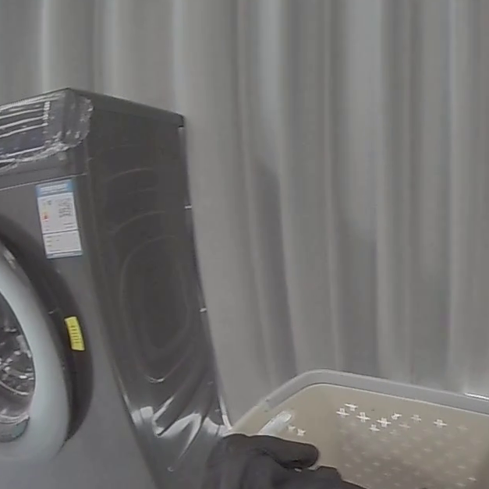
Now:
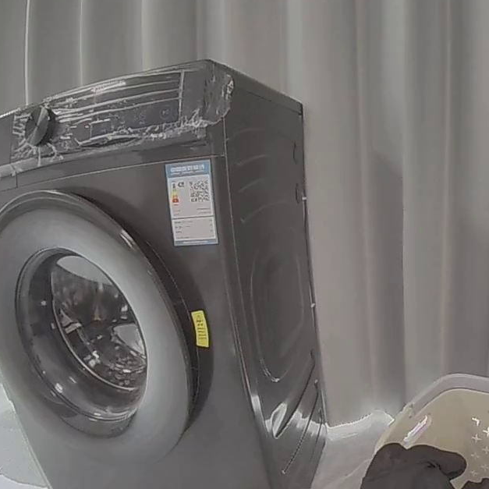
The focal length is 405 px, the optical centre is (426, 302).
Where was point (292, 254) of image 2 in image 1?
[174, 261]
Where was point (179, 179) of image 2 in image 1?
[47, 198]
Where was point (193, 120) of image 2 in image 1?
[55, 145]
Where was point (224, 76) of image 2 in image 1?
[83, 102]
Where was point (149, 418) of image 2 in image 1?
[39, 420]
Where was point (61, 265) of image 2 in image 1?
out of view
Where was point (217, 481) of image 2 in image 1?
[107, 479]
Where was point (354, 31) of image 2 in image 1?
[235, 43]
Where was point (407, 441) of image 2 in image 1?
[258, 432]
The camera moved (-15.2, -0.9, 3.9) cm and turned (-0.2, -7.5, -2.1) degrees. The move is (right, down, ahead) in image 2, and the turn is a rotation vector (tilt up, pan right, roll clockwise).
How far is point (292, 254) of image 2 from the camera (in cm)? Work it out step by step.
Match in image 1: (174, 261)
Lens distortion: too large to triangulate
Depth ≈ 78.5 cm
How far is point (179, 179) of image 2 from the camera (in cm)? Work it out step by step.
Match in image 1: (47, 198)
Lens distortion: too large to triangulate
Depth ≈ 46.7 cm
